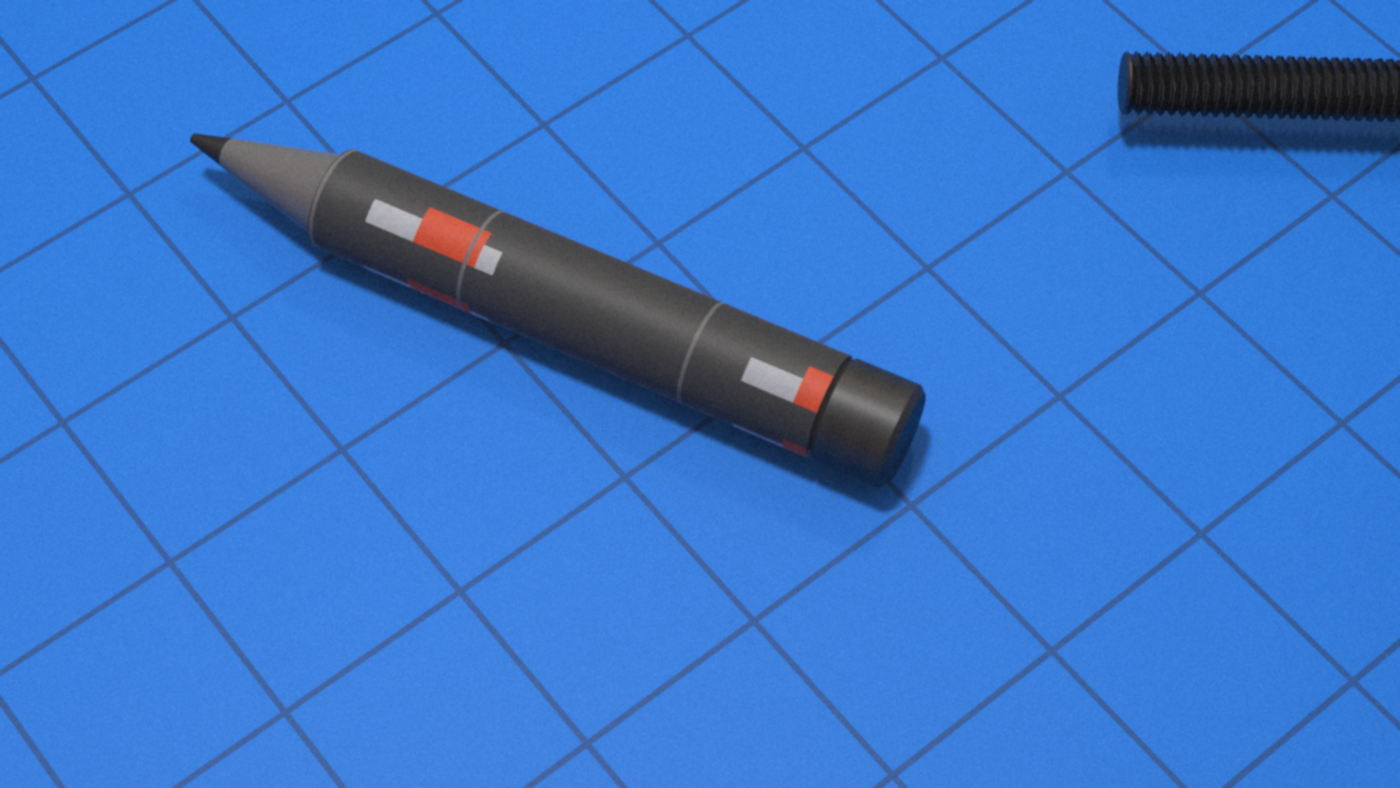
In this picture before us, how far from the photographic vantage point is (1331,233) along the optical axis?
351 mm

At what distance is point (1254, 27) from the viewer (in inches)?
14.66

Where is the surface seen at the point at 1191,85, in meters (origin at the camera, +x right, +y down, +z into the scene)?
(0.075, -0.047, 0.350)

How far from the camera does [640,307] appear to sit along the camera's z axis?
0.325m

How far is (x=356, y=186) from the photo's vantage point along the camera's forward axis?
33.5cm

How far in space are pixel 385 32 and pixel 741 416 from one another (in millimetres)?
96

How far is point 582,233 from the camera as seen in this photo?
1.150 feet

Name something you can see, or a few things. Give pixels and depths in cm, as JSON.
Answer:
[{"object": "bolt", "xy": [1259, 86], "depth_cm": 35.0}]

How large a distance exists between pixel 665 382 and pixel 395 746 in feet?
0.207

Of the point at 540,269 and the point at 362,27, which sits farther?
the point at 362,27

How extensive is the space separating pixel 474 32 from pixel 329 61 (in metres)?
0.024

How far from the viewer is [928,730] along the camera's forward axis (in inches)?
12.16

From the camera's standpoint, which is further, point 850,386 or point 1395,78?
point 1395,78

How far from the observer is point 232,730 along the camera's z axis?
0.308 meters

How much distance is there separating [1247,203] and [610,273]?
0.332ft

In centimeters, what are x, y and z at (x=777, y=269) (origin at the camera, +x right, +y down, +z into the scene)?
(1.2, -1.9, 34.7)

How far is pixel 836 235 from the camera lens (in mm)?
351
